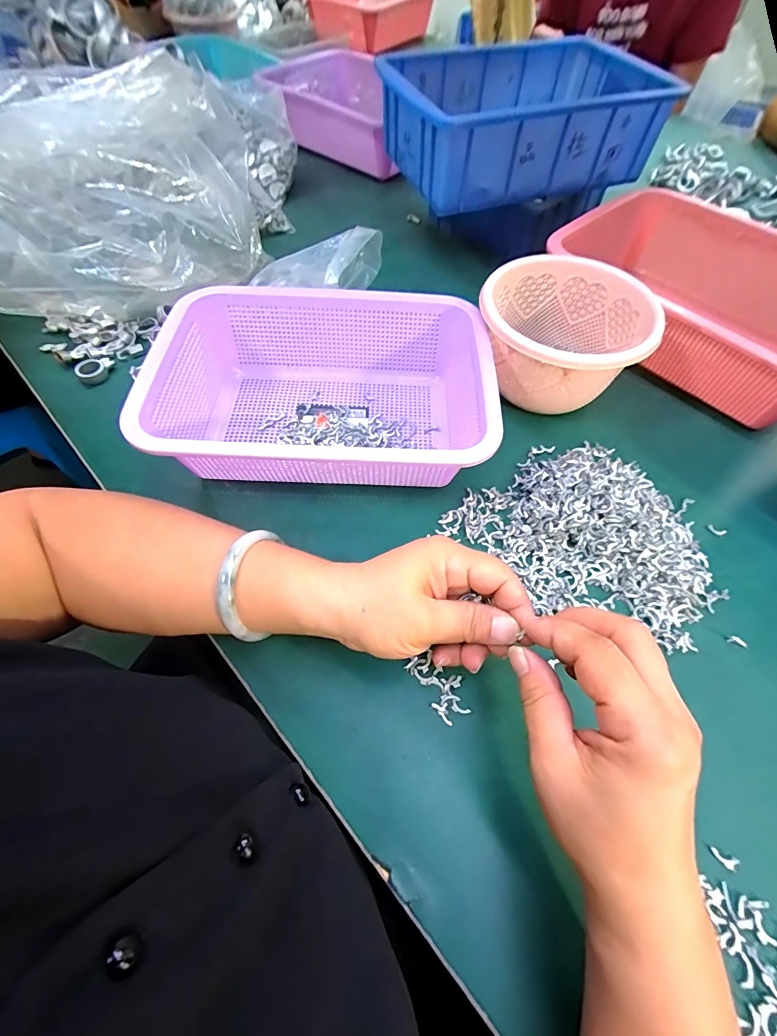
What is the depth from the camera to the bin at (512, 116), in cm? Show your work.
Opposite edges: (384, 132), (686, 95)
Real span across the line of sight ≈ 36.8 cm
Span in the image = √((686 − 384)² + (132 − 95)²) = 304 px
Focal length ≈ 420 px
Depth = focal length × real span / span in the image = 420 × 36.8 / 304 = 50.8 cm
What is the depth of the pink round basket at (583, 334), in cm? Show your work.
Opposite edges: (481, 317), (665, 317)
Real span across the line of sight ≈ 17.2 cm
Span in the image = 665 − 481 = 184 px
Depth = focal length × real span / span in the image = 420 × 17.2 / 184 = 39.3 cm
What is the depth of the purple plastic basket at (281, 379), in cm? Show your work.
Opposite edges: (119, 412), (503, 427)
Real span across the line of sight ≈ 32.5 cm
Span in the image = √((503 − 119)² + (427 − 412)²) = 384 px
Depth = focal length × real span / span in the image = 420 × 32.5 / 384 = 35.5 cm
